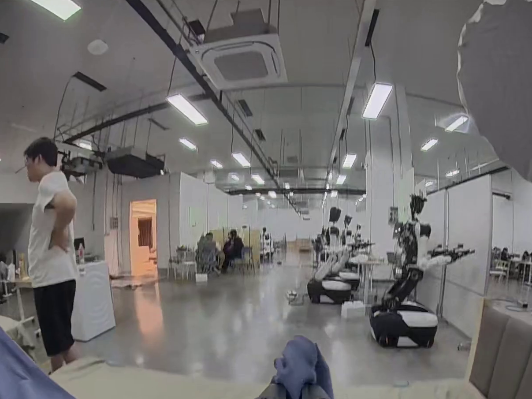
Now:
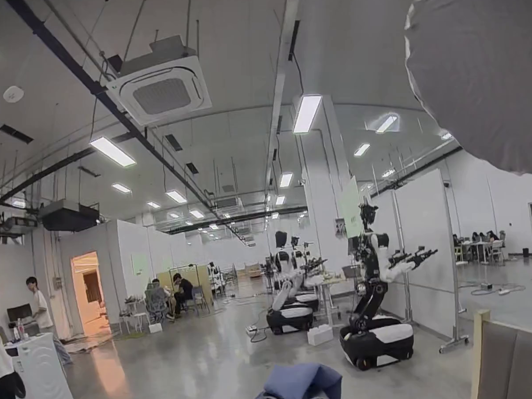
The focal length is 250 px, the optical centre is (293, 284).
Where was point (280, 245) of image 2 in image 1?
[332, 220]
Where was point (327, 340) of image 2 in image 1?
[359, 316]
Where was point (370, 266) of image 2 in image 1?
[410, 253]
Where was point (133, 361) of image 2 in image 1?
[173, 305]
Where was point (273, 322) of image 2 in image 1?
[312, 291]
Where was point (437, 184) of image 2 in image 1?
[485, 189]
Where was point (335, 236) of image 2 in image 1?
[387, 223]
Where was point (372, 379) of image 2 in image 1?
[390, 357]
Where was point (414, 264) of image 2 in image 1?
[451, 259]
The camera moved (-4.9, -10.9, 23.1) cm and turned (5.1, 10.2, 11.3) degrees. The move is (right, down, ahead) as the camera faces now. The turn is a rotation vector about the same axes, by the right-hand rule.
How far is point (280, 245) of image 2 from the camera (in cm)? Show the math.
Match in image 1: (332, 220)
Lens distortion: small
Corrected for the turn = (332, 220) rotated by (-5.1, -10.2, -11.3) degrees = (276, 242)
Disparity in x = 276 − 280 = -4 px, too small to triangulate
Depth by eye ≈ 387.6 cm
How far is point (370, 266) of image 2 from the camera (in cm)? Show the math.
Match in image 1: (410, 253)
Lens distortion: too large to triangulate
Depth by eye ≈ 230.1 cm
